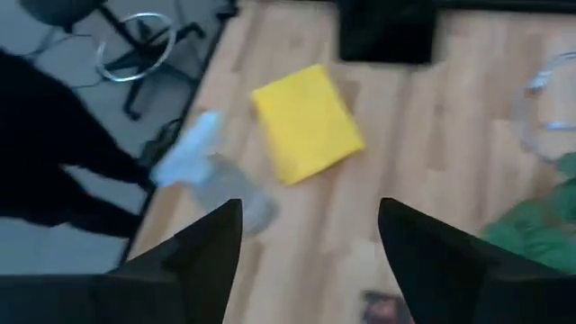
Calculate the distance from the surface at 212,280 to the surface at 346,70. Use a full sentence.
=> The real-world distance between the surface at 212,280 and the surface at 346,70 is approximately 54.1 centimetres.
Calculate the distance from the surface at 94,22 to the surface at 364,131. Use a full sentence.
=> The real-world distance between the surface at 94,22 and the surface at 364,131 is approximately 222.8 centimetres.
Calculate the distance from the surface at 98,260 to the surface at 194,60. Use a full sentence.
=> The real-world distance between the surface at 98,260 and the surface at 194,60 is approximately 117.4 centimetres.
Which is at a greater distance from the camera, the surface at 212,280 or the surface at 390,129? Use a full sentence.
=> Between the surface at 212,280 and the surface at 390,129, the one lying at greater depth is the surface at 390,129.
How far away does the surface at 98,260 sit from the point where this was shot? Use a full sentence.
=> The depth at the surface at 98,260 is 143.6 centimetres.
